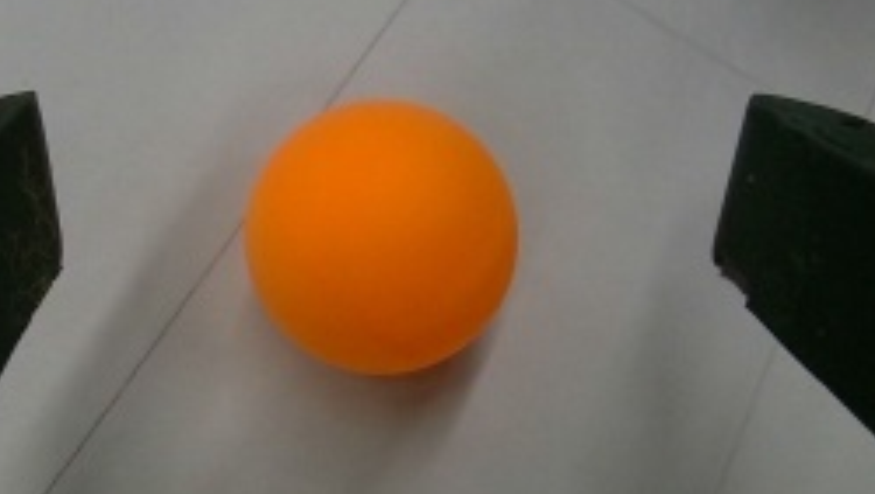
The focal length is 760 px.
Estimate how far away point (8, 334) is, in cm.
8.6
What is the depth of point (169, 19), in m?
0.147
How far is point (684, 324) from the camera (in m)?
0.137
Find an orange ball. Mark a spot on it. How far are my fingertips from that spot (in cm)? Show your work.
Where the fingertips would meet: at (372, 163), depth ≈ 10.8 cm
Orange ball: at (383, 236), depth ≈ 9.8 cm
Forward = object depth - fingertip depth = 9.8 - 10.8 = -1.0 cm
Right of the fingertips ≈ 0.1 cm
Down from the fingertips ≈ 1.0 cm
Straight-line distance = √(forward² + right² + down²) = √((-1.0)² + 0.1² + 1.0²) = 1.4 cm
